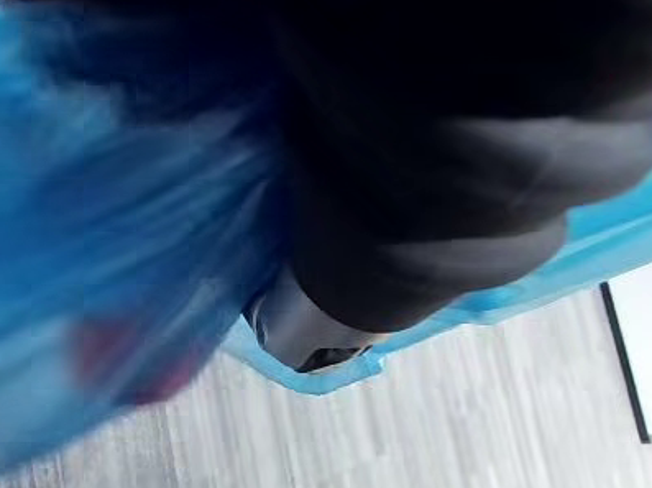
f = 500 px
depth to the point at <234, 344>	123 millimeters.
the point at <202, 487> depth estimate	691 millimeters.
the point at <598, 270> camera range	137 millimeters.
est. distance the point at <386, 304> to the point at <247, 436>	757 millimeters.
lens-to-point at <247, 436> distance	770 millimeters.
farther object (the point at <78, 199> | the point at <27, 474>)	The point at <27, 474>.
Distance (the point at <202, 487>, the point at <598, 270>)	699 millimeters.
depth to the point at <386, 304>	87 millimeters.
